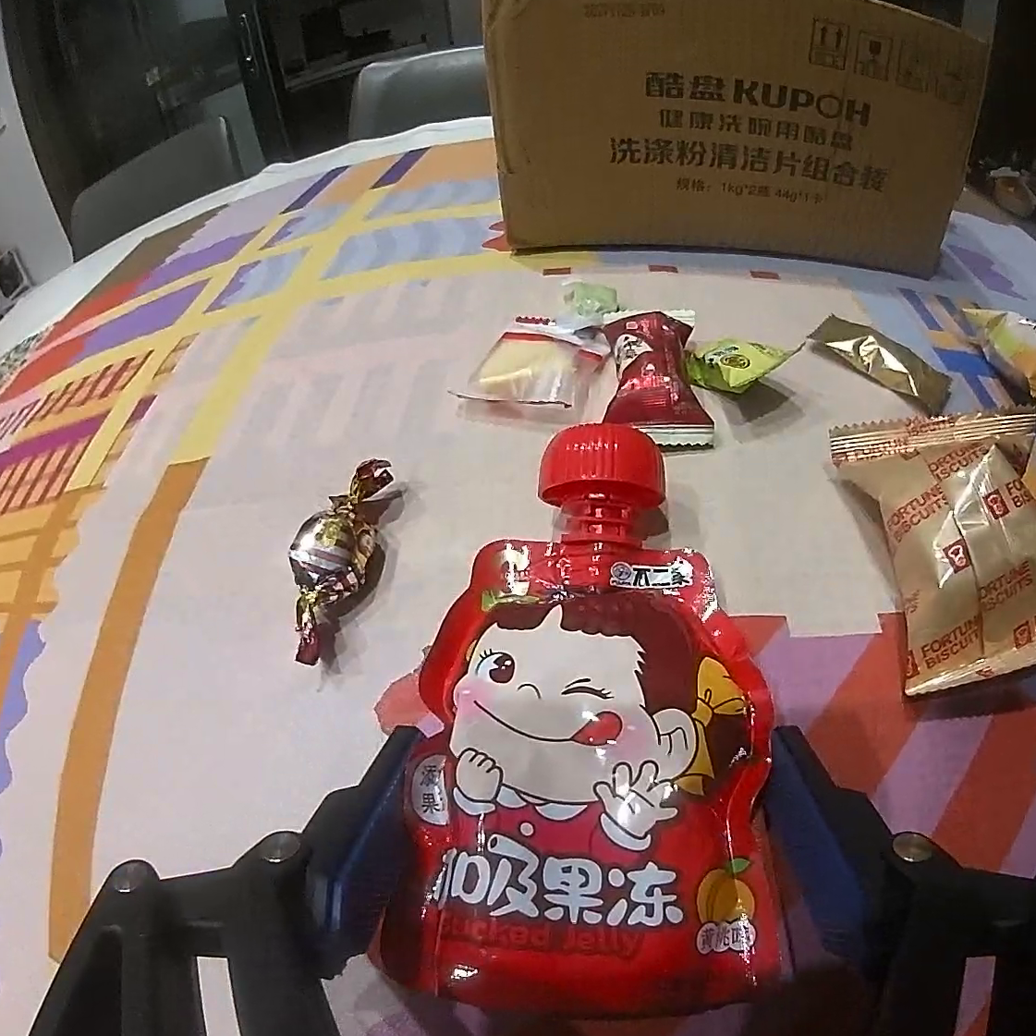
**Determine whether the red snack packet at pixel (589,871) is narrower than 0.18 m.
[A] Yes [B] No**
A

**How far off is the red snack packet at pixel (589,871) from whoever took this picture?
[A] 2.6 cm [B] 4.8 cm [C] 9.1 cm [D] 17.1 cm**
C

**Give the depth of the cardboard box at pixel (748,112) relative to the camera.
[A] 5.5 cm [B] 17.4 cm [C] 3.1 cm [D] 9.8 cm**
B

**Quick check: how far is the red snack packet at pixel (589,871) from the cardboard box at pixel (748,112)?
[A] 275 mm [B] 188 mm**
A

